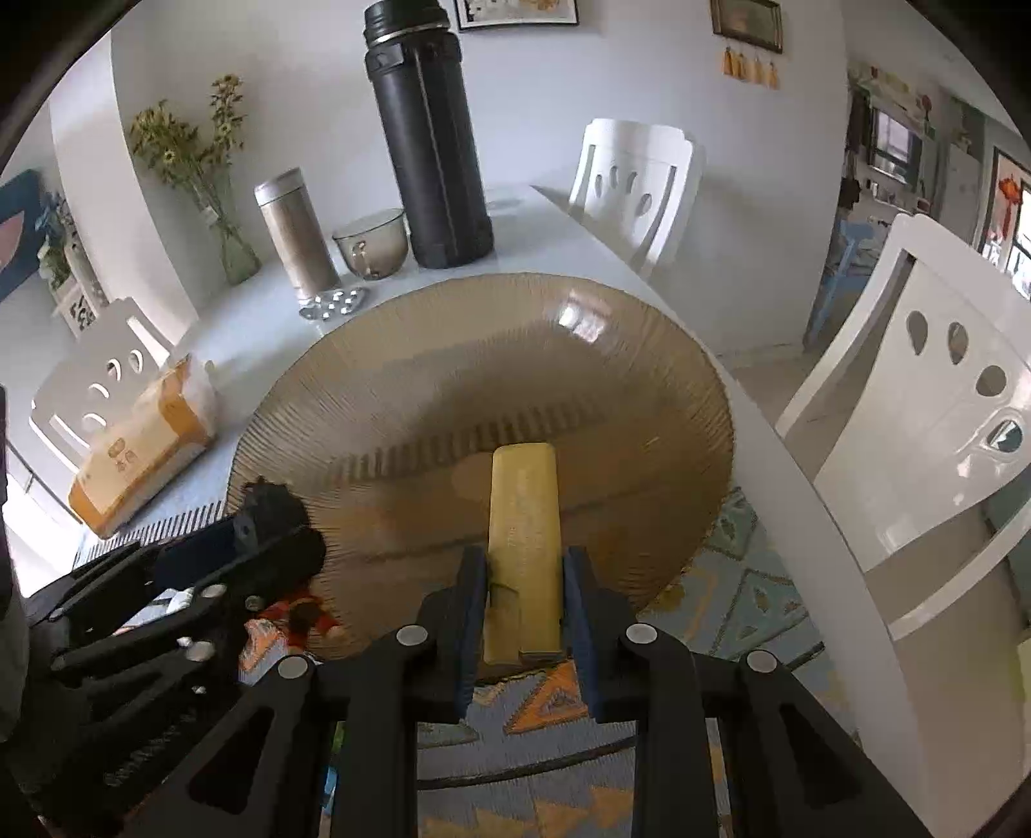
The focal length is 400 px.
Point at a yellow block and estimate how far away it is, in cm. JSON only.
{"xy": [524, 548], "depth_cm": 11.7}
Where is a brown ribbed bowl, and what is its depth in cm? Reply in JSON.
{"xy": [385, 426], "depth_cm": 26.2}
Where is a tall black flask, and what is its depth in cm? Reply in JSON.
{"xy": [445, 234], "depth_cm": 41.5}
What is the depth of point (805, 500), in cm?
20.1
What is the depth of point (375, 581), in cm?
18.8
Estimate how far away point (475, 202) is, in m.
0.40
